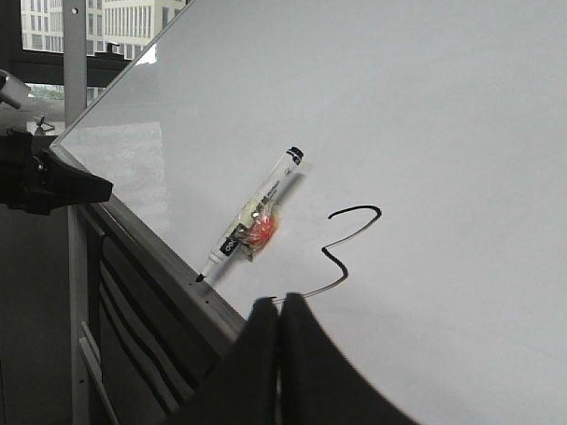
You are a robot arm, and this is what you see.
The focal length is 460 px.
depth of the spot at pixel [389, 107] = 15.2 inches
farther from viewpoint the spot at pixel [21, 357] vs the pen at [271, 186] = the spot at pixel [21, 357]
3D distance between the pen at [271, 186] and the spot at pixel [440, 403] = 8.0 inches
